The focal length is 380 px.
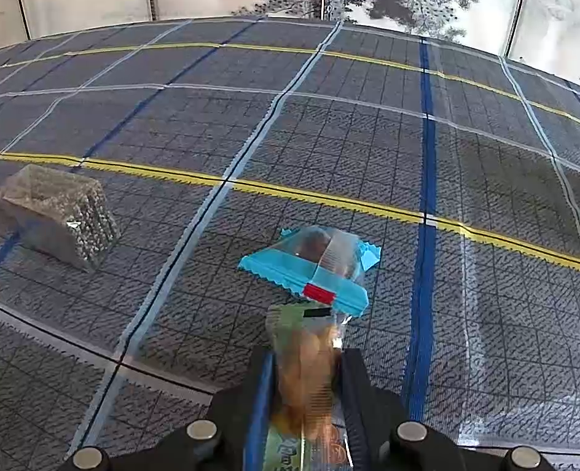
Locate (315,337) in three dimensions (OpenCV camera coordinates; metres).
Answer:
(0.008, 0.031, 0.110)

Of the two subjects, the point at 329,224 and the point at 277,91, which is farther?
the point at 277,91

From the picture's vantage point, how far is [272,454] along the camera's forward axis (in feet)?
0.300

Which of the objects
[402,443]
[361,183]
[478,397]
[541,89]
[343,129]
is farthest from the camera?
[541,89]

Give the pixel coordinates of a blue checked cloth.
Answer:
(496, 142)

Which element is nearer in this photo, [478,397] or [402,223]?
[478,397]

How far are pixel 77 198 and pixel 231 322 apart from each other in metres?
0.081

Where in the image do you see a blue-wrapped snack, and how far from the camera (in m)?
(312, 264), 0.122 m

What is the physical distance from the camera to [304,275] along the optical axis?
12.0 centimetres

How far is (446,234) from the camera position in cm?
16.9

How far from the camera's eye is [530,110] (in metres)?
0.284

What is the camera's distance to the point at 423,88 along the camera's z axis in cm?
29.0

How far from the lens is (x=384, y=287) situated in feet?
0.487

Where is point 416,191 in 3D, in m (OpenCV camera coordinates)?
(0.067, -0.024, 0.191)

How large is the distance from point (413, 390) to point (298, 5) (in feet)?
3.027

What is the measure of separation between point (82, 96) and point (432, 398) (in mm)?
347

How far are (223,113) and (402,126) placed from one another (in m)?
0.122

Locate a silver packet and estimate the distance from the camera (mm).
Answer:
(63, 215), 131 mm

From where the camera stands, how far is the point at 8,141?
0.245m

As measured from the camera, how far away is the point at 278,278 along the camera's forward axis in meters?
0.123
